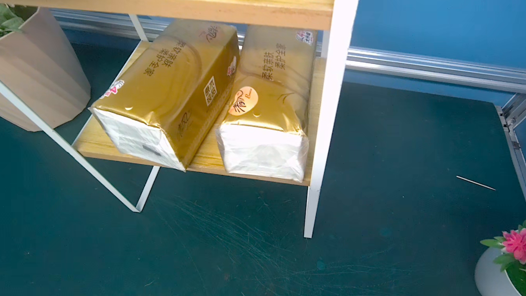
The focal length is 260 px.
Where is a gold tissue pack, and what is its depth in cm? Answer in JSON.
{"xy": [262, 138], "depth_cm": 23.3}
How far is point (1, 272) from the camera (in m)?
0.39
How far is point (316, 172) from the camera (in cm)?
26.1
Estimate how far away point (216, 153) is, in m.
0.31
